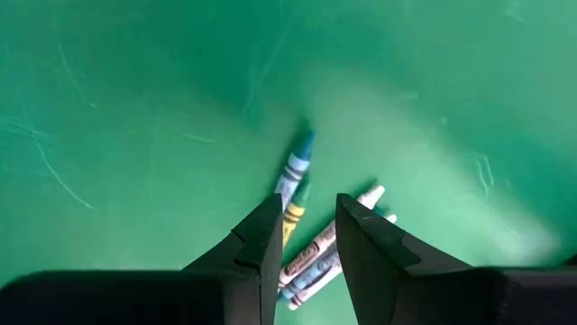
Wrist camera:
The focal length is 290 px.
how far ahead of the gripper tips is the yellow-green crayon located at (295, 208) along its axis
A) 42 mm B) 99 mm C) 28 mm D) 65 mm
C)
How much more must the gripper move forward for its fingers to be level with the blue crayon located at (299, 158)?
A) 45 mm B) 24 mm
B)
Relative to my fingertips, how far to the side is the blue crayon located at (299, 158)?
6 mm left
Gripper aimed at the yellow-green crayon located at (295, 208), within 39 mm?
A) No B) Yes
B)
